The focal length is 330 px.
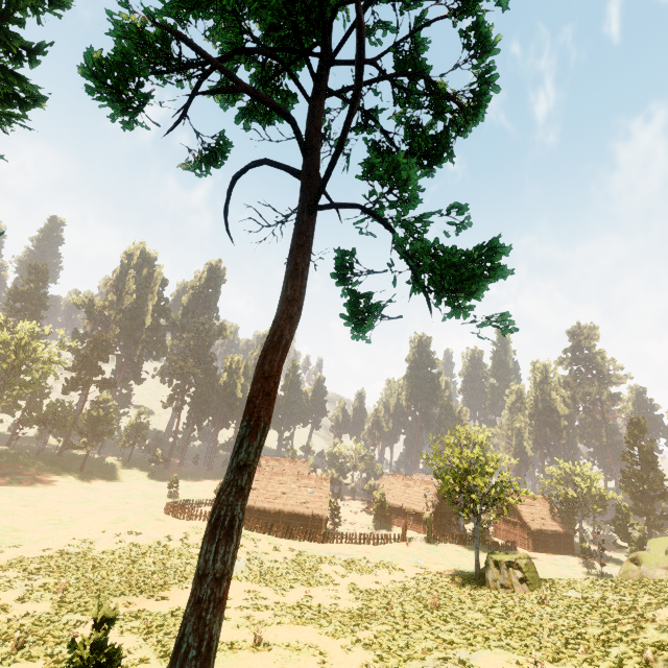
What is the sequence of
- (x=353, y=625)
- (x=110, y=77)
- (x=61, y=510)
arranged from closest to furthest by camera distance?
(x=110, y=77) < (x=353, y=625) < (x=61, y=510)

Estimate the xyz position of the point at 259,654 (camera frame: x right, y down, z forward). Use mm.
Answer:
(-3332, 14331, 14914)

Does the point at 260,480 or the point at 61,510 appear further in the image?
the point at 260,480

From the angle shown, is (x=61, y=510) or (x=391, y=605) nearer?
(x=391, y=605)

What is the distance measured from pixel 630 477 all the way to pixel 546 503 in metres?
16.8

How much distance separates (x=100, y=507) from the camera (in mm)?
42406

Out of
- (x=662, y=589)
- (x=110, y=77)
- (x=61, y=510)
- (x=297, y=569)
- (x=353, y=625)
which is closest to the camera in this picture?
(x=110, y=77)

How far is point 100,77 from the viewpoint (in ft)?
22.2

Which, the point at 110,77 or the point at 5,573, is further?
the point at 5,573

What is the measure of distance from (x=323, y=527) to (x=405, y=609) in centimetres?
2750

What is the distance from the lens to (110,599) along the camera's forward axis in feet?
62.7

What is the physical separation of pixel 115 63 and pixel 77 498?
5759 centimetres

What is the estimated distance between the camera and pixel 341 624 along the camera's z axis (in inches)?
709

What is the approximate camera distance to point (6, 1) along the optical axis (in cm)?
891

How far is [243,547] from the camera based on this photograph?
1192 inches

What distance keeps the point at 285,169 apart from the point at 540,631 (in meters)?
22.4

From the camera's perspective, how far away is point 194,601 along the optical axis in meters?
5.62

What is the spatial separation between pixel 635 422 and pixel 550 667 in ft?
221

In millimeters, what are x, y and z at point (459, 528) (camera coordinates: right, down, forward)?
(17863, 27647, 47438)

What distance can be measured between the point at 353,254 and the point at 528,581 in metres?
27.5

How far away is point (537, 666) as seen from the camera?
12.7m

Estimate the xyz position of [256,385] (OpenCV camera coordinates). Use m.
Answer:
(-1.60, 1.06, 6.88)

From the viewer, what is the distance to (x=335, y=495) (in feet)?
259
